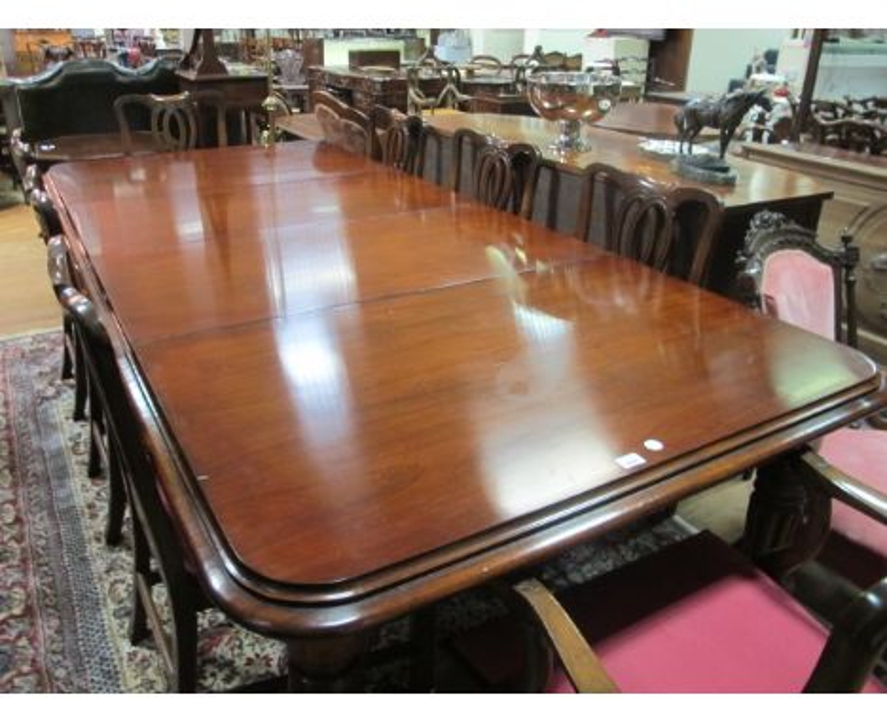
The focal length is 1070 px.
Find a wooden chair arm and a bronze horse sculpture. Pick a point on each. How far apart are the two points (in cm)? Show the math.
Wooden chair arm: at (565, 639), depth ≈ 187.5 cm
Bronze horse sculpture: at (717, 116), depth ≈ 335.9 cm
Gap in the image plane ≈ 141.0 cm
Depth gap = 335.9 - 187.5 = 148.4 cm
Straight-line distance = √(gap in the image plane² + depth gap²) = √(141.0² + 148.4²) = 204.7 cm
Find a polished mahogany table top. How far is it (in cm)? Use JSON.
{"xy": [412, 376], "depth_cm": 231.0}
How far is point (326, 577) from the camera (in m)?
1.78
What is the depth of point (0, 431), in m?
3.74
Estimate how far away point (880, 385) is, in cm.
231.1
